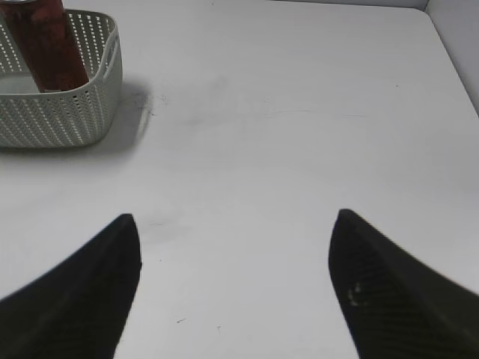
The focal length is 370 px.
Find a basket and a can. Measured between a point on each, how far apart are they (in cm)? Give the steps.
Basket: pixel (67, 113), depth ≈ 33.8 cm
Can: pixel (48, 45), depth ≈ 34.4 cm
Gap across the image ≈ 6.7 cm
Depth gap = 34.4 − 33.8 = 0.6 cm
Distance = √(gap across the image² + depth gap²) = √(6.7² + 0.6²) = 6.7 cm
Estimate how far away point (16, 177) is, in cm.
38.2
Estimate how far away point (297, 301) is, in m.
0.307
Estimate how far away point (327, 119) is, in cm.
44.7
